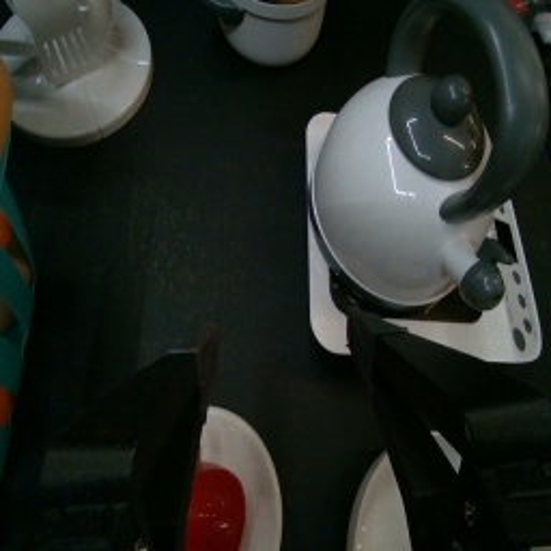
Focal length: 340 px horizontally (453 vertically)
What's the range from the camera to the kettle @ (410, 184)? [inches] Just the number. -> 7.4
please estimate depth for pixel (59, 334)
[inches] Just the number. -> 9.2
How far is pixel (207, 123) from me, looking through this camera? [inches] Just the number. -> 11.7
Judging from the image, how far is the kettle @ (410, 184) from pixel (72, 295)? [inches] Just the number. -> 9.3
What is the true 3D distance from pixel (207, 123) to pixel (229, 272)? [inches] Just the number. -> 4.2
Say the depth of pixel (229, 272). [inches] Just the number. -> 10.2
